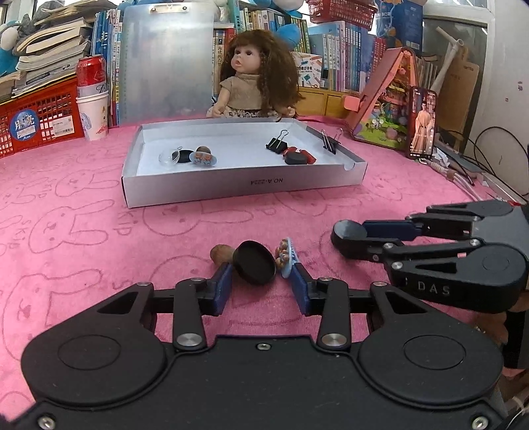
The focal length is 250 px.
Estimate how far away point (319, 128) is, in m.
0.582
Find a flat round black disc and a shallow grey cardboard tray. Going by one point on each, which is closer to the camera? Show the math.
Flat round black disc: pixel (255, 267), depth: about 16.5 cm
Shallow grey cardboard tray: pixel (245, 185), depth: about 26.3 cm
Compare the depths: 16.5 < 26.3
Closer to the camera: flat round black disc
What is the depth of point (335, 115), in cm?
66.6
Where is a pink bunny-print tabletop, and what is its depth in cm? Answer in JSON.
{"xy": [83, 232], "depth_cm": 19.2}
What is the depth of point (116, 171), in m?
0.300
